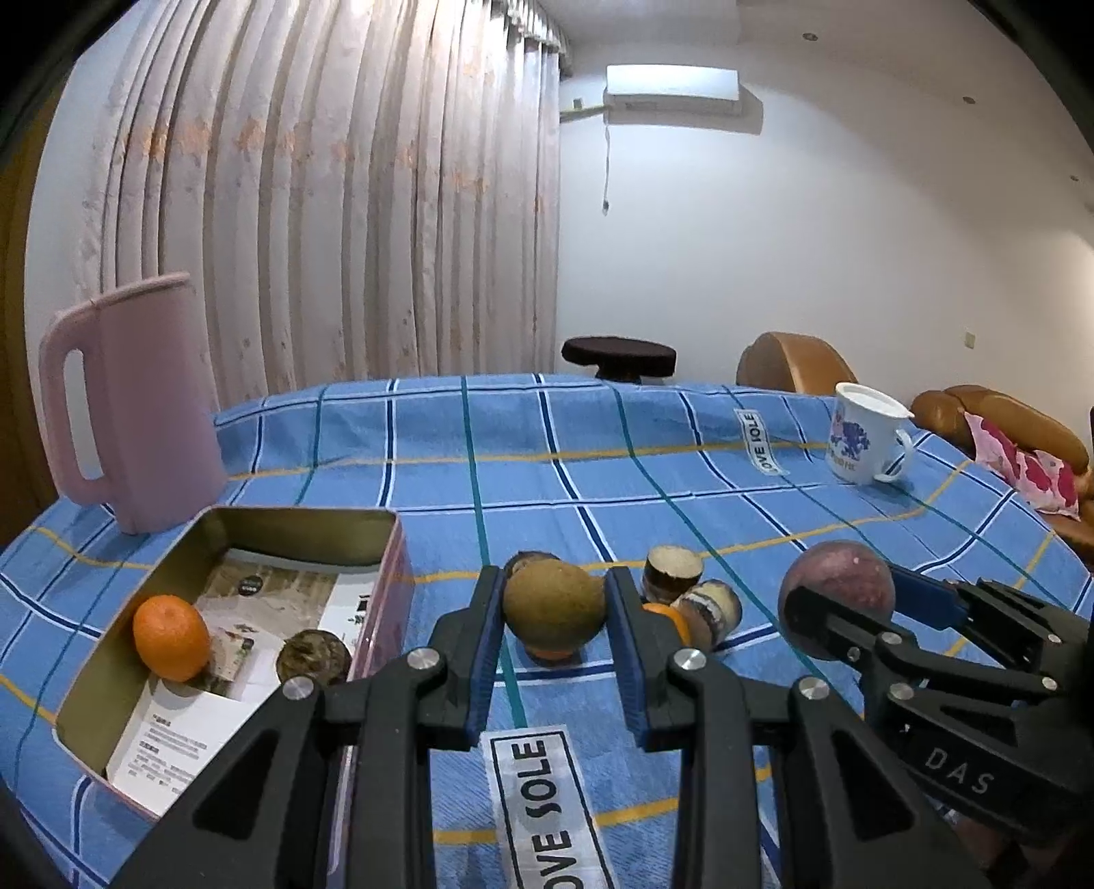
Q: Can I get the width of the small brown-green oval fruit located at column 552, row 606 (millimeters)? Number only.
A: 26
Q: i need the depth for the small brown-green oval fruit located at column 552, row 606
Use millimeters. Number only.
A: 103
